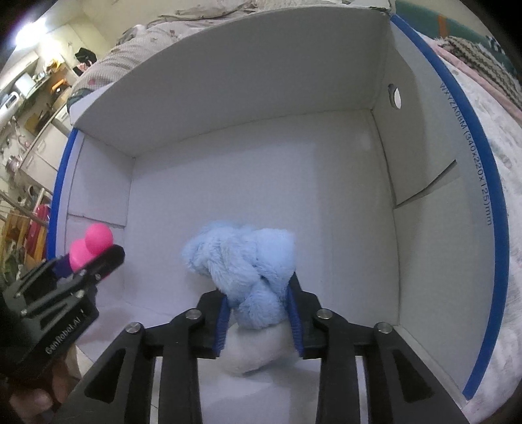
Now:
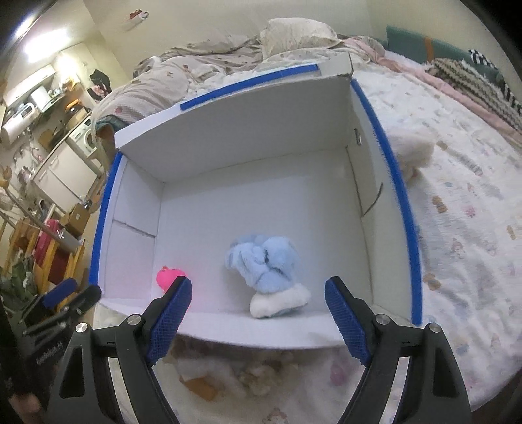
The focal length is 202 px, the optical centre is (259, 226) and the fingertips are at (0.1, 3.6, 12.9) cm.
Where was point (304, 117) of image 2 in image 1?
[318, 62]
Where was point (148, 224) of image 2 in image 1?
[114, 211]
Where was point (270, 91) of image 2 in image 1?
[274, 20]
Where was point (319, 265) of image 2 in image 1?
[329, 275]
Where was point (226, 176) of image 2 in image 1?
[207, 144]
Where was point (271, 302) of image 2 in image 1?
[257, 347]
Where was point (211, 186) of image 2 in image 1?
[188, 158]
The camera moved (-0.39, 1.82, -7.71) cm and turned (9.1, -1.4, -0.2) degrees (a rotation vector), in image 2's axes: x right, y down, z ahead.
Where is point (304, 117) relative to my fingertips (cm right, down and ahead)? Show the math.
Match in image 1: (318, 62)
Lens distortion: too large to triangulate
Depth: about 21.1 cm
Right of the camera: about 5.3 cm
Down from the camera: about -12.9 cm
From the fingertips = (right, down, depth) - fingertips = (5.3, -12.9, 21.1) - (0.1, 3.6, 12.9) = (5.2, -16.5, 8.2) cm
Between the fingers? no
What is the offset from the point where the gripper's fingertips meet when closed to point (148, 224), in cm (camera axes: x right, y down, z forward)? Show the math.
Match in image 1: (114, 211)
Lens distortion: too large to triangulate
Depth: about 30.1 cm
Right of the camera: about -18.5 cm
Down from the camera: about -0.2 cm
From the fingertips = (right, down, depth) - fingertips = (-18.5, -0.2, 30.1) - (0.1, 3.6, 12.9) = (-18.6, -3.8, 17.2) cm
Between the fingers? no
